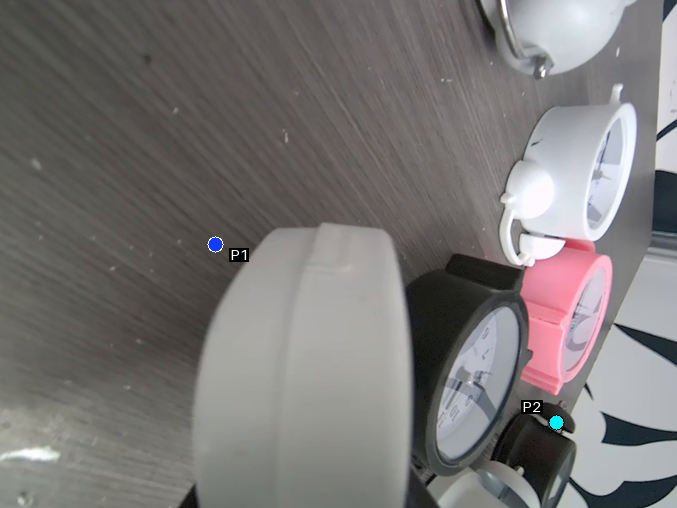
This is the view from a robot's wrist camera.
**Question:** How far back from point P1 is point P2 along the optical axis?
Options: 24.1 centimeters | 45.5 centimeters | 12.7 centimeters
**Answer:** 24.1 centimeters

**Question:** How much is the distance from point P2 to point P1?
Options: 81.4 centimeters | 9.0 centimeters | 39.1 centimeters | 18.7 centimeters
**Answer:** 39.1 centimeters

